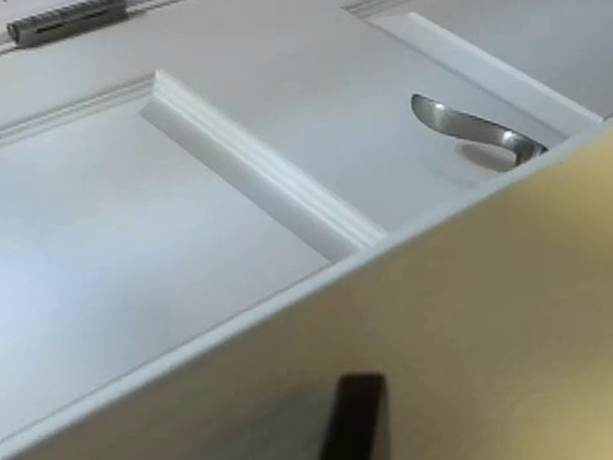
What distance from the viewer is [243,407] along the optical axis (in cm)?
15.5

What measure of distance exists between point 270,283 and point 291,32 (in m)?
0.311

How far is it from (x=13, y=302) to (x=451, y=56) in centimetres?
40.2

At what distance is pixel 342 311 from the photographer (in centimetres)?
16.1

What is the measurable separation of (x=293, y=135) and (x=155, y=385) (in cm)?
55.4

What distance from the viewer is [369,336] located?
0.537ft

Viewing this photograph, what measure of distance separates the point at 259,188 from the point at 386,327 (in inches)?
19.42

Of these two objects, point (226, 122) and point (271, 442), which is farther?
point (226, 122)

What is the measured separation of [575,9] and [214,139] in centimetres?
36.8

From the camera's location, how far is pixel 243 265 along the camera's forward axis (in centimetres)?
58.5

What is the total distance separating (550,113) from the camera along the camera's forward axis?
2.379 feet

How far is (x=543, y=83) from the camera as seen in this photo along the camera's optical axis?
759mm

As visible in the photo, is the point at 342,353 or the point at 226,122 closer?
the point at 342,353

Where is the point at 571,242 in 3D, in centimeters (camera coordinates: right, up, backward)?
(5.1, -0.2, -18.2)

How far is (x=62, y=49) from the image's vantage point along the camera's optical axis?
78.9cm

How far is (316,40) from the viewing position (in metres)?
0.805

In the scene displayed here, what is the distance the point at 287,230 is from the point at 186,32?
0.872ft

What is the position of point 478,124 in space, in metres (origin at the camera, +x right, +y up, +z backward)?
(0.111, 0.068, -0.623)

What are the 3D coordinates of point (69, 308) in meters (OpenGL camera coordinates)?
(-0.128, -0.045, -0.561)

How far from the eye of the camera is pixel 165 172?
66.3cm
